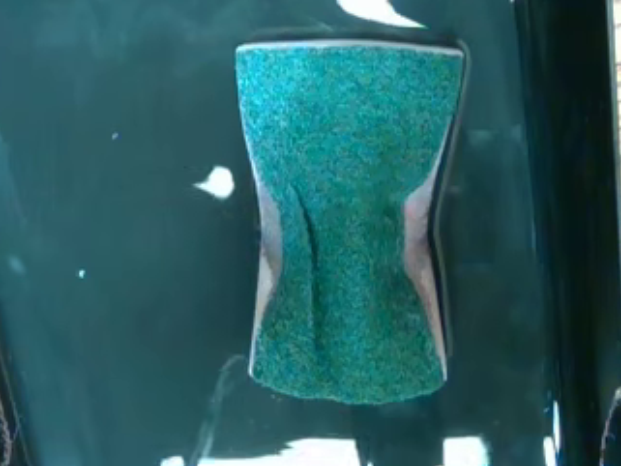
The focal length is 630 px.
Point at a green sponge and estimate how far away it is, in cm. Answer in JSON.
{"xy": [347, 213], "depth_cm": 15.5}
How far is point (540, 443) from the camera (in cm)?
19.2
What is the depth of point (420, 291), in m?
0.162
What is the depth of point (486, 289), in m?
0.184
